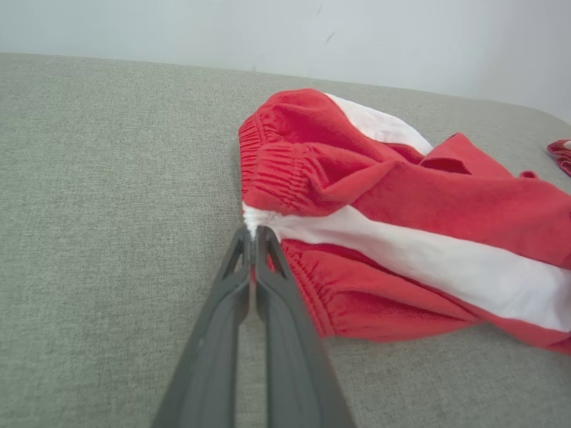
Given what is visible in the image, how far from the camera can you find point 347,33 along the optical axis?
478 millimetres

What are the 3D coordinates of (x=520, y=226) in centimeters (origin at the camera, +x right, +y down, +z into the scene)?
(10.9, 0.6, 14.6)

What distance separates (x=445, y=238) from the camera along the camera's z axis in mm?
129

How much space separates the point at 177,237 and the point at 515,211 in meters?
0.16

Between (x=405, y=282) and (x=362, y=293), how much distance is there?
20 millimetres

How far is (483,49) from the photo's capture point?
0.58 m

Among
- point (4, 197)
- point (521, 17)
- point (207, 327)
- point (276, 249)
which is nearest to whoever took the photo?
point (207, 327)

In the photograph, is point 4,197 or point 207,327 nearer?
point 207,327

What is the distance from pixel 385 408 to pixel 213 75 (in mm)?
291

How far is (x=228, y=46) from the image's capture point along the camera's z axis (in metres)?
0.44

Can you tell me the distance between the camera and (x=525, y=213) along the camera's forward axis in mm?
148

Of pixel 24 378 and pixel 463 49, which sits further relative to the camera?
pixel 463 49

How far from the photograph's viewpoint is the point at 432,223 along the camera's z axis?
0.437 ft

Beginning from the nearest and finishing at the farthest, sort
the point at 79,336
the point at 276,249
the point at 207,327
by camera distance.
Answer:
the point at 207,327 < the point at 276,249 < the point at 79,336

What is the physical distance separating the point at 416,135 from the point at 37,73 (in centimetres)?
31.0

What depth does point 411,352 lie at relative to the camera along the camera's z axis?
148 mm

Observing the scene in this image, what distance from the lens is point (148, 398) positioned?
4.11 inches

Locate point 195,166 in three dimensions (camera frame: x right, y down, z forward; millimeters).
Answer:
(-57, -30, 179)

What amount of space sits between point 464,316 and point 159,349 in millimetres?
129

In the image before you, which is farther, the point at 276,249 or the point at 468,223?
the point at 468,223

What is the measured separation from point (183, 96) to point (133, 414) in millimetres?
218

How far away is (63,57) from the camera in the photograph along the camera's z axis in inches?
9.29

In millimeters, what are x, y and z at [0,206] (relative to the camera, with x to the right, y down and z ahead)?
(-144, -3, 127)
